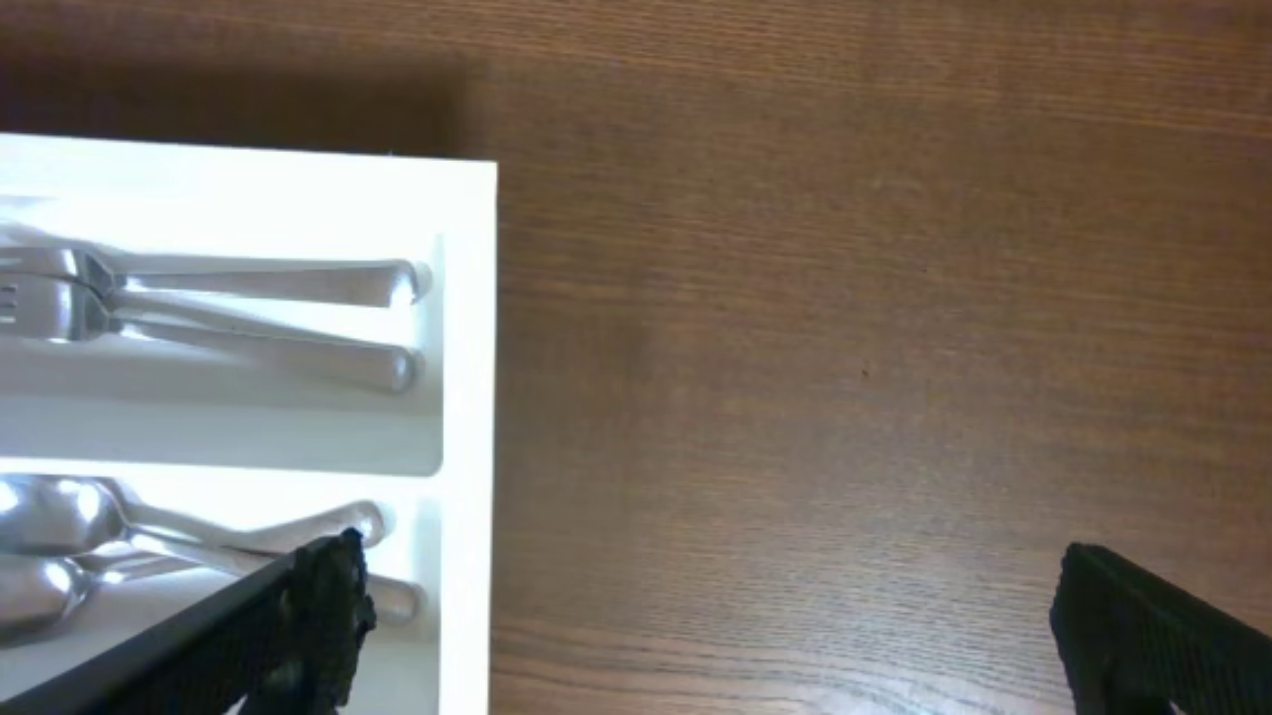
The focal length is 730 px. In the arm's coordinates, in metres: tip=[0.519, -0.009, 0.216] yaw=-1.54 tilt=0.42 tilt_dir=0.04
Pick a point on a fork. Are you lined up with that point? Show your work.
Fork: at (52, 310)
Spot straight below the gripper: (709, 390)
Offset right in the picture ≈ -0.271 m
Offset up in the picture ≈ 0.031 m
Picture right, in the arm's axes = (cos(yaw), sin(yaw)) = (cos(-1.54), sin(-1.54)) = (0.031, -1.000)
Picture up, in the arm's axes = (-sin(yaw), cos(yaw)) = (1.000, 0.031)
Move = offset right × picture right + offset up × picture up = -0.271 × (0.031, -1.000) + 0.031 × (1.000, 0.031) = (0.023, 0.272) m
New position = tip + move = (0.519, -0.009) + (0.023, 0.272) = (0.542, 0.263) m
Length of the move = √(0.023² + 0.272²) = 0.273 m
Lined up (within 0.02 m)? 0.273 ≥ 0.02, so no
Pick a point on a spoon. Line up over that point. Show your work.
Spoon: at (47, 584)
Spot straight below the gripper: (709, 390)
Offset right in the picture ≈ -0.278 m
Offset up in the picture ≈ -0.084 m
Picture right, in the arm's axes = (cos(yaw), sin(yaw)) = (cos(-1.54), sin(-1.54)) = (0.031, -1.000)
Picture up, in the arm's axes = (-sin(yaw), cos(yaw)) = (1.000, 0.031)
Move = offset right × picture right + offset up × picture up = -0.278 × (0.031, -1.000) + (-0.084) × (1.000, 0.031) = (-0.093, 0.275) m
New position = tip + move = (0.519, -0.009) + (-0.093, 0.275) = (0.426, 0.266) m
Length of the move = √((-0.093)² + 0.275²) = 0.290 m
Lined up before moving (within 0.02 m)? 0.290 ≥ 0.02, so no
